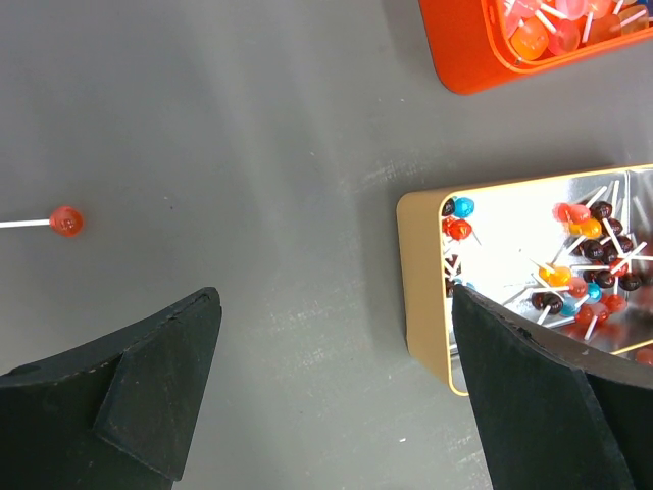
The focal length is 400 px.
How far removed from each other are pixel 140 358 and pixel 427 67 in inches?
9.01

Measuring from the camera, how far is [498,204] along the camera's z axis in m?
0.270

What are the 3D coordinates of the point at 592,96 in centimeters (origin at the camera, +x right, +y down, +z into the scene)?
(18.6, -10.6, 28.1)

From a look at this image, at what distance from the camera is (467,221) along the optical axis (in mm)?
264

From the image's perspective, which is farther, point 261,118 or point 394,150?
point 394,150

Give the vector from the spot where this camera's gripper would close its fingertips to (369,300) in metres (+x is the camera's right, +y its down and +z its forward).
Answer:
(0.023, 0.016, 0.104)

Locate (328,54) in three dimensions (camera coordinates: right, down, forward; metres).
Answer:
(-0.002, -0.109, 0.226)

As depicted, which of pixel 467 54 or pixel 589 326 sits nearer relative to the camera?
pixel 467 54

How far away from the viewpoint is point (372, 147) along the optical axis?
24.1cm

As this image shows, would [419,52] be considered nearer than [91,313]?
No

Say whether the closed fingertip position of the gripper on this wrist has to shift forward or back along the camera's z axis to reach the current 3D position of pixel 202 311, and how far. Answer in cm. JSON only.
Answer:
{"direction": "back", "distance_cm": 1.9}

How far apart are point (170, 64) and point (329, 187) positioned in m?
0.106

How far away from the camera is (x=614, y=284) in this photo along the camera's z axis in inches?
11.94

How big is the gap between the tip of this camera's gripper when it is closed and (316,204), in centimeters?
9.8

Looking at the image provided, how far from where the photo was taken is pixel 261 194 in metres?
0.227

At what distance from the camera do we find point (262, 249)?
0.231 metres

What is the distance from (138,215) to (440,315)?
0.560 ft

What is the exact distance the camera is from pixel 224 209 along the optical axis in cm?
22.2

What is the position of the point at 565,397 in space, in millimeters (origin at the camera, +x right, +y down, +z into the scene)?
(44, 29, 75)

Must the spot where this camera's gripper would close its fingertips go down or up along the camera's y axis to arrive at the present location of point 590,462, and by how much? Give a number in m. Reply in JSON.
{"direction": "down", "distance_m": 0.019}

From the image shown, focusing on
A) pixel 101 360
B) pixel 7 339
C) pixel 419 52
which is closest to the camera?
pixel 101 360

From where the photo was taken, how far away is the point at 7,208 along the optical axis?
0.635 feet

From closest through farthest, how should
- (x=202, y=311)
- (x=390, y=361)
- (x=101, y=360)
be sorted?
(x=101, y=360) → (x=202, y=311) → (x=390, y=361)

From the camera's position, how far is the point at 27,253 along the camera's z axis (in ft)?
0.650

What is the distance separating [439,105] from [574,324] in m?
0.188

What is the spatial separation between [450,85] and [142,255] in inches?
8.11

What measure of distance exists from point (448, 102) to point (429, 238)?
0.096 m
